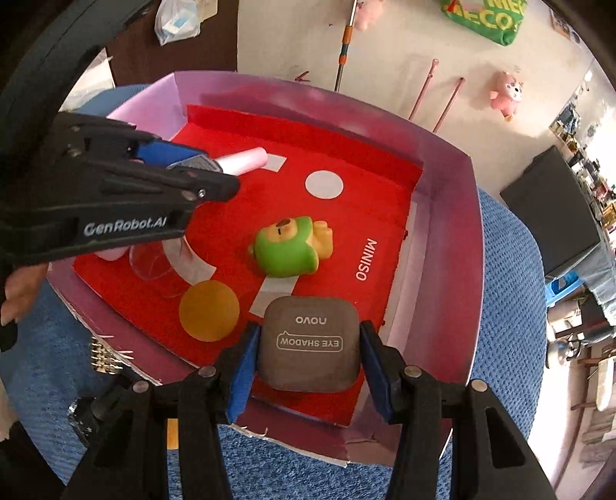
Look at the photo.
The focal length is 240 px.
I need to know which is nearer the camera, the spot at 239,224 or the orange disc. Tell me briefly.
The closer one is the orange disc.
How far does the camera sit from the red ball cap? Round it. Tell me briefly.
I don't see the red ball cap anywhere in the frame.
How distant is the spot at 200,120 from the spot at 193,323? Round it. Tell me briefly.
21 centimetres or so.
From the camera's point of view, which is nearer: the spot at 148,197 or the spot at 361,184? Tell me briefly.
Should be the spot at 148,197.
